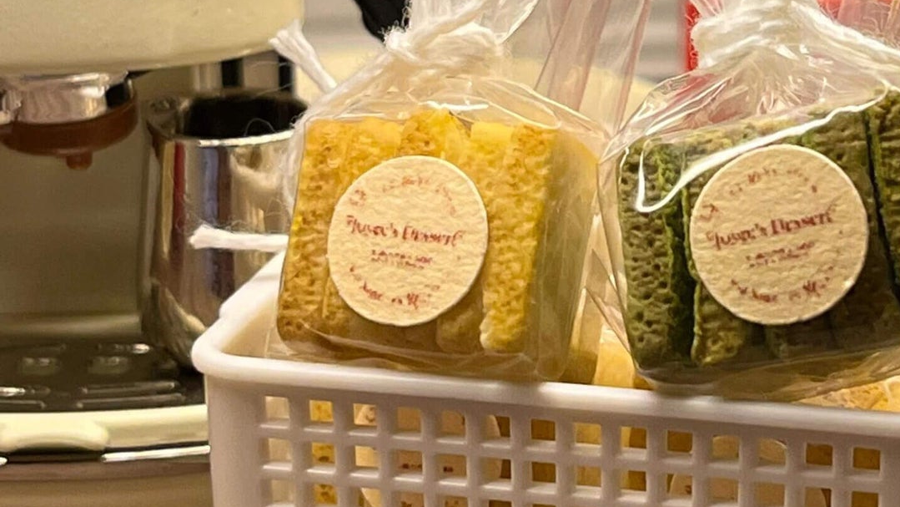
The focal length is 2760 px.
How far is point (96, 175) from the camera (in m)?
0.198
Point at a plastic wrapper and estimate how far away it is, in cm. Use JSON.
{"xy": [783, 103], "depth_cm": 15.5}
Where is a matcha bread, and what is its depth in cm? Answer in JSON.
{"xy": [861, 313], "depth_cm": 14.7}
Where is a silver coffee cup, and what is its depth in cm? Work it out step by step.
Location: (208, 191)
Endpoints: (165, 348), (243, 90)
Size in the image = sqrt((243 - 165)**2 + (348 - 90)**2) = 270 px
Real size ~ 1.8 cm
Depth = focal length * real size / size in the image = 2760 * 1.8 / 270 = 18.4 cm
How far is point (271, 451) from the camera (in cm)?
16.3
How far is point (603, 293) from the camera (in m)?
0.160
